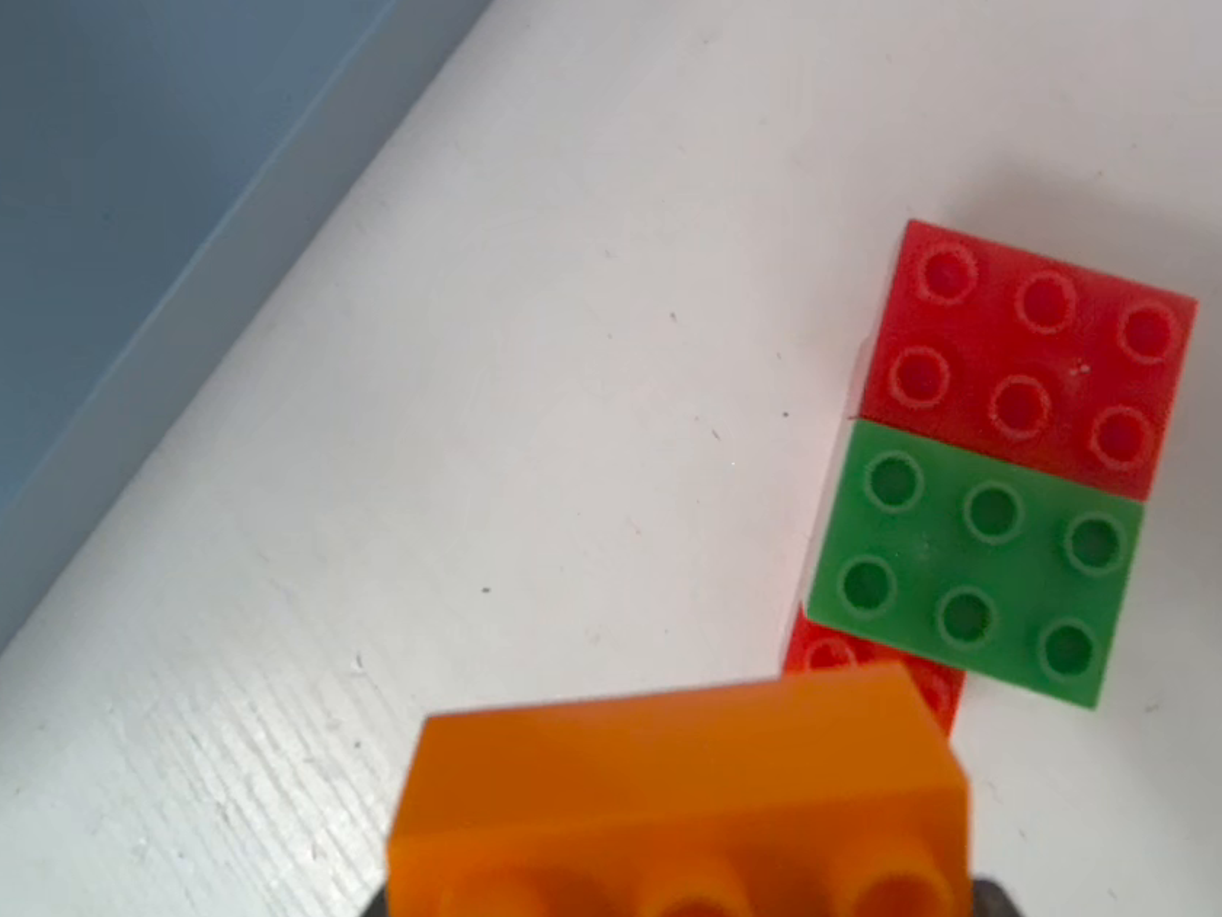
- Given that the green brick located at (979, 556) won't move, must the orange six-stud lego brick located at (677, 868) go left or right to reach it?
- right
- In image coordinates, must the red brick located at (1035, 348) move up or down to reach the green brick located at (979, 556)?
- down
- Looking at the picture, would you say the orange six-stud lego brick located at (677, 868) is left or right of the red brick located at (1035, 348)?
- left
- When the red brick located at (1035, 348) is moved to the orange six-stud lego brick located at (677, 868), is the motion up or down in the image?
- down
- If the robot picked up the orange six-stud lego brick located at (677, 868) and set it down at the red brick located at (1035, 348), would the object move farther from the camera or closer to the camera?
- farther
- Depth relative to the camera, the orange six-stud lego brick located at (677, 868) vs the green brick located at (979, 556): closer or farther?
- closer
